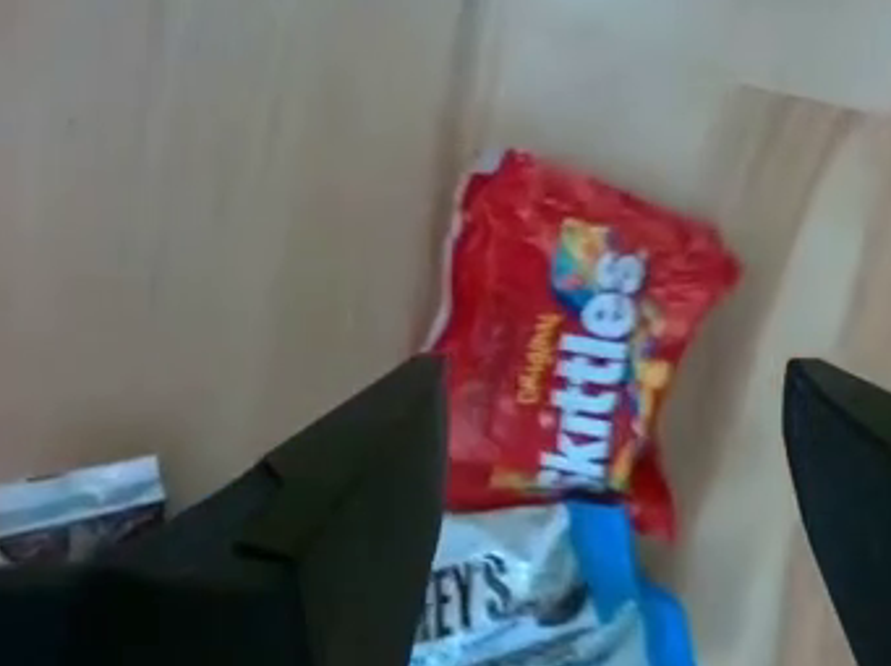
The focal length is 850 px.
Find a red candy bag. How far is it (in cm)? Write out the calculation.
Position in the image: (591, 275)
Edge pixels: (532, 500), (610, 185)
Apparent size = sqrt((610 - 532)**2 + (500 - 185)**2) = 325 px
Actual size ~ 6.9 cm
Distance from the camera = focal length * actual size / apparent size = 850 * 6.9 / 325 = 18.0 cm
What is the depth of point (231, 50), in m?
0.164
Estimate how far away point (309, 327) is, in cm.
17.9
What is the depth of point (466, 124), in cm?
17.5
